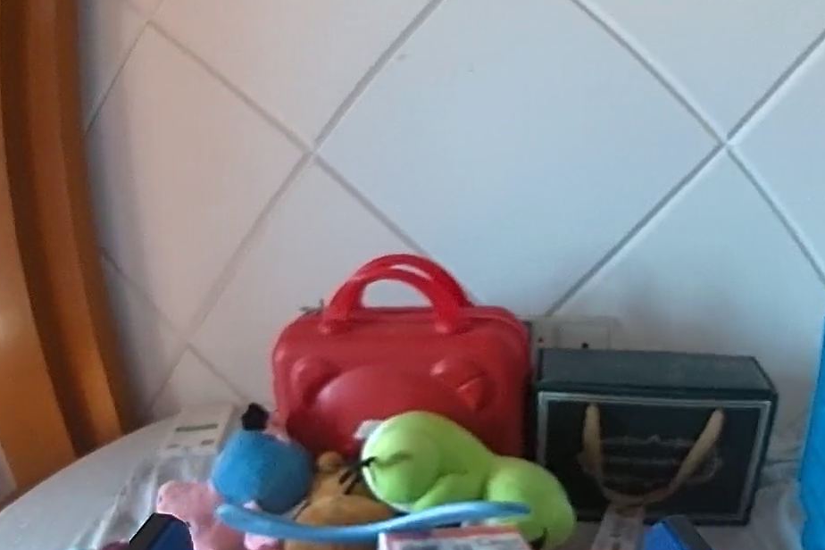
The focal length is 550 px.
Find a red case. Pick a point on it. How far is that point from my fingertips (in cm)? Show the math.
Where the fingertips would meet: at (422, 509), depth ≈ 12.9 cm
Red case: at (347, 362), depth ≈ 58.8 cm
Forward = object depth - fingertip depth = 58.8 - 12.9 = 45.9 cm
Right of the fingertips ≈ -7.6 cm
Down from the fingertips ≈ -3.1 cm
Straight-line distance = sqrt(forward^2 + right^2 + down^2) = sqrt(45.9^2 + (-7.6)^2 + (-3.1)^2) = 46.6 cm
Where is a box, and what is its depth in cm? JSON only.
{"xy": [654, 403], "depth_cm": 53.5}
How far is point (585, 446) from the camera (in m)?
0.56
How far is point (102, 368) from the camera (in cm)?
88.4
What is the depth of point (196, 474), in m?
0.76
